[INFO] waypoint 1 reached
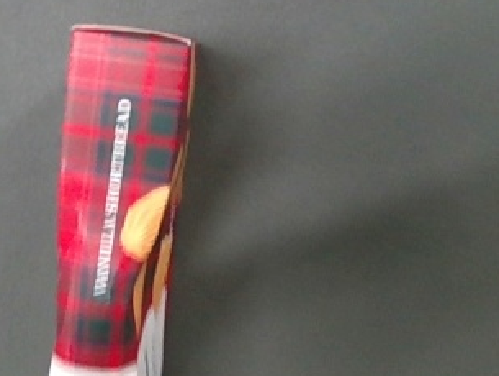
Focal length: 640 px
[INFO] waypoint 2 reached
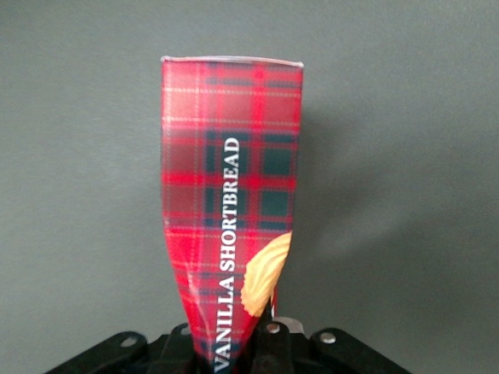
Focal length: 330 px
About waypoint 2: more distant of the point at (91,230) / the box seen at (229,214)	The point at (91,230)
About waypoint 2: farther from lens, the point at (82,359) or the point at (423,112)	The point at (423,112)
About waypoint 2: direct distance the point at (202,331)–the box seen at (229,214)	1.5 inches
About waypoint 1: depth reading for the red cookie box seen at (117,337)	8.8 inches
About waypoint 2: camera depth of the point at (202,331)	4.0 inches
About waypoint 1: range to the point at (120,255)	8.6 inches
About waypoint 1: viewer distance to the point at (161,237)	9.5 inches
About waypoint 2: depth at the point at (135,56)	8.3 inches
